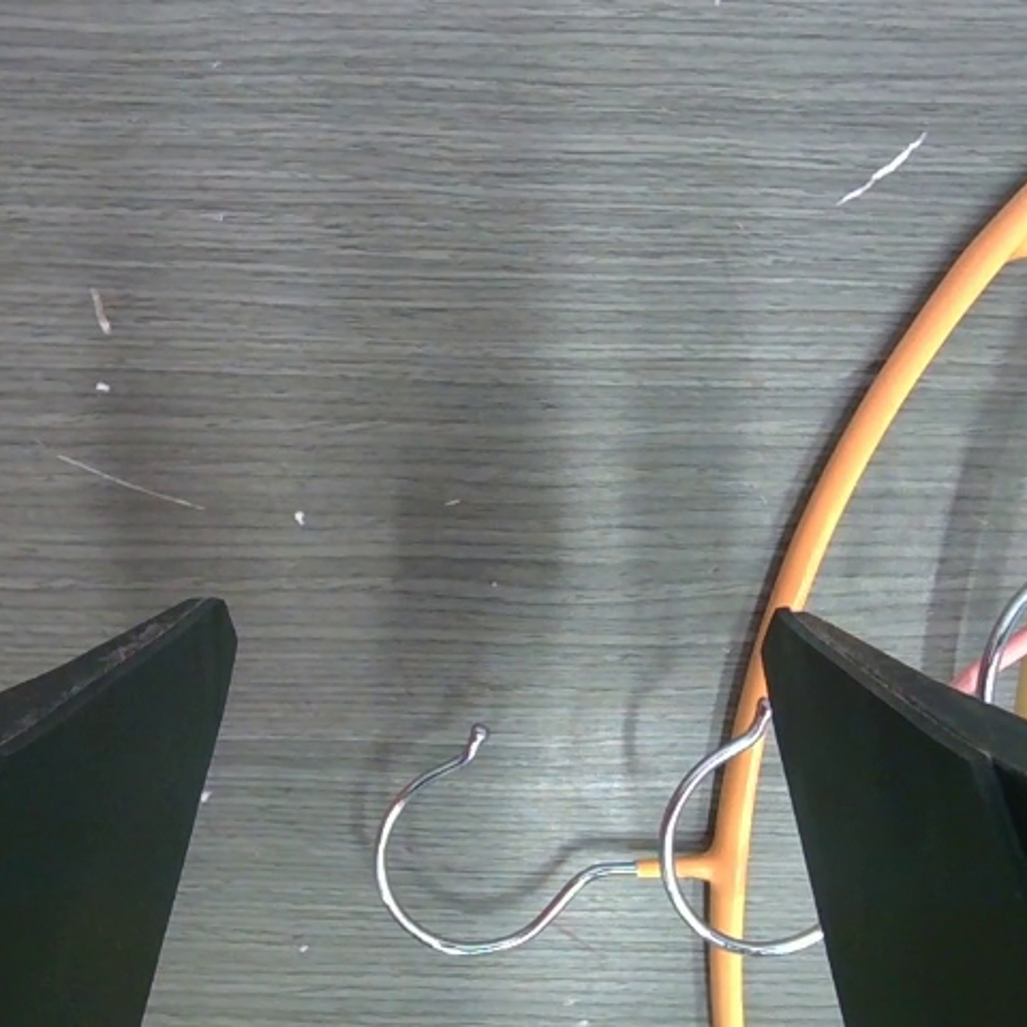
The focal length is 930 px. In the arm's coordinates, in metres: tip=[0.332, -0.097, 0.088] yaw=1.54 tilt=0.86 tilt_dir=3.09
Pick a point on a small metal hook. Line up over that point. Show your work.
Small metal hook: at (989, 675)
Spot straight below the gripper: (488, 589)
Offset right in the picture ~ 0.089 m
Offset up in the picture ~ -0.009 m
Picture right, in the arm's axes = (cos(yaw), sin(yaw)) = (cos(1.54), sin(1.54)) = (0.031, 1.000)
Picture up, in the arm's axes = (-sin(yaw), cos(yaw)) = (-1.000, 0.031)
Move = offset right * picture right + offset up * picture up = 0.089 * (0.031, 1.000) + (-0.009) * (-1.000, 0.031) = (0.012, 0.089) m
Goal = tip + move = (0.332, -0.097) + (0.012, 0.089) = (0.344, -0.008) m
Distance to move = sqrt(0.012**2 + 0.089**2) = 0.090 m
Lined up before the move (within 0.02 m)? 0.090 >= 0.02, so no
